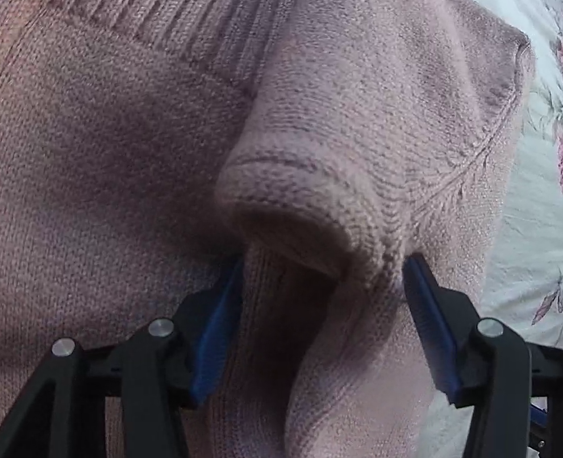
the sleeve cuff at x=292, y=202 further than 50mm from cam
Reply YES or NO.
YES.
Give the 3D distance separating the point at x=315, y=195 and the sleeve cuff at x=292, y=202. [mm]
6mm.
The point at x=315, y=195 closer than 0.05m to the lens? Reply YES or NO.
NO.
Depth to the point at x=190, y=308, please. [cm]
8.8cm.
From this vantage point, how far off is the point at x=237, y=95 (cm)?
10.8cm.
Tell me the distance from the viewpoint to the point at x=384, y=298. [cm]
10.5cm.
